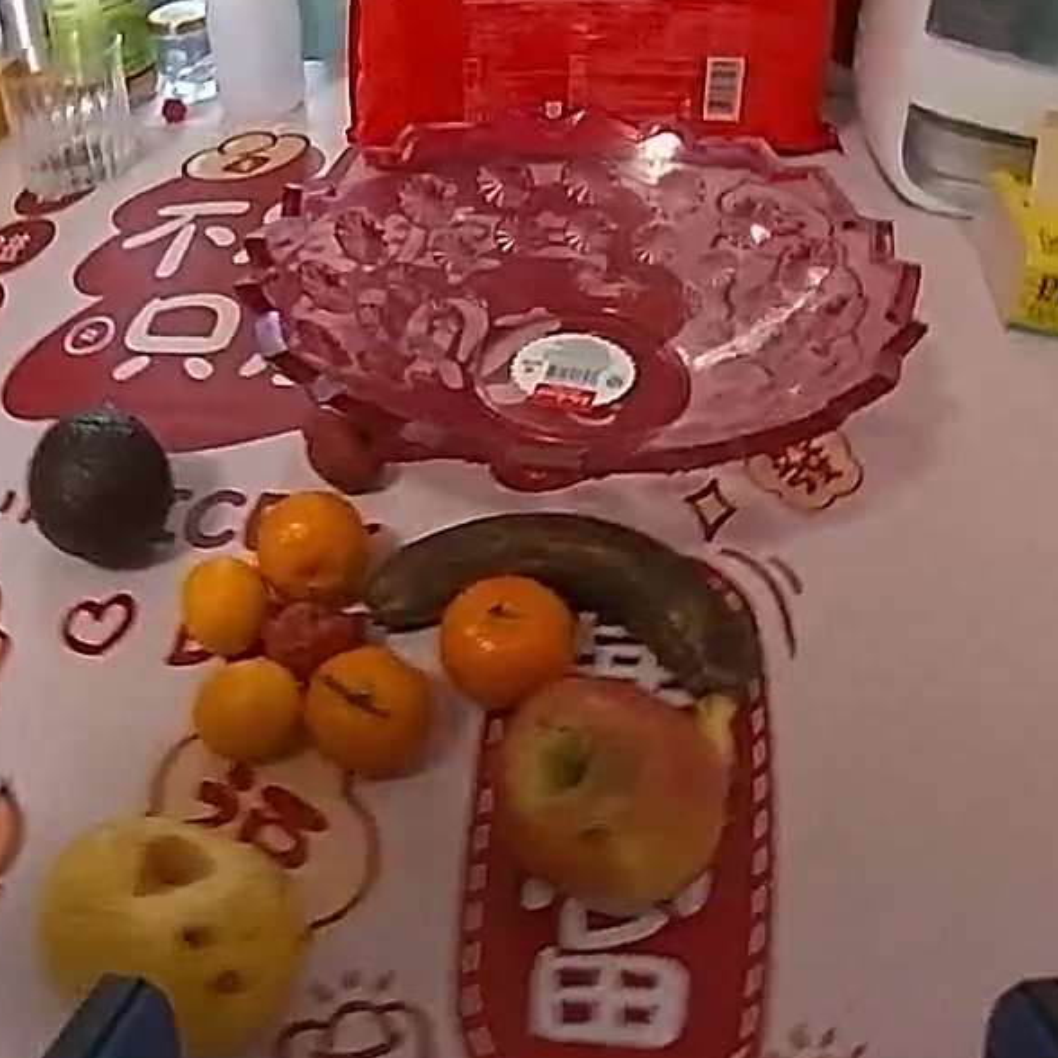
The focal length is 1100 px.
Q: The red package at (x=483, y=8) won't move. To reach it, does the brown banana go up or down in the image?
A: Up
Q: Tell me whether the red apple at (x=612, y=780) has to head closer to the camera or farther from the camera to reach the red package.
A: Farther
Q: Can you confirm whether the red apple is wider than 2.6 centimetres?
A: Yes
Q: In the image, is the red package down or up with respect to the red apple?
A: Up
